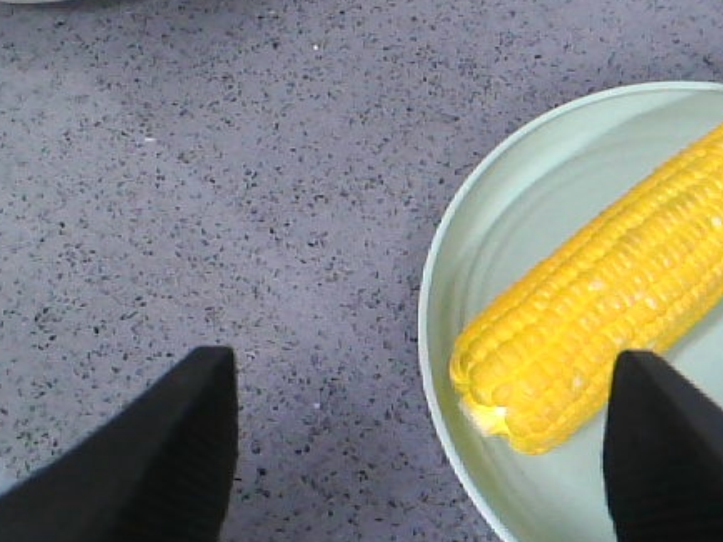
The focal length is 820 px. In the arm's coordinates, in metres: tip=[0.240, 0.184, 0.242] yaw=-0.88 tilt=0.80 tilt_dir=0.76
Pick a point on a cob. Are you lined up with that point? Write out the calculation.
Cob: at (637, 277)
Spot straight below the gripper: (453, 503)
Error right in the picture ≈ 0.058 m
Error up in the picture ≈ 0.064 m
Picture right, in the arm's axes = (cos(yaw), sin(yaw)) = (cos(-0.88), sin(-0.88)) = (0.637, -0.771)
Picture up, in the arm's axes = (-sin(yaw), cos(yaw)) = (0.771, 0.637)
Move = error right × picture right + error up × picture up = 0.058 × (0.637, -0.771) + 0.064 × (0.771, 0.637) = (0.086, -0.004) m
Goal = tip + move = (0.240, 0.184) + (0.086, -0.004) = (0.326, 0.180) m
Length of the move = √(0.086² + (-0.004)²) = 0.086 m
Lined up (within 0.02 m)? 0.086 ≥ 0.02, so no
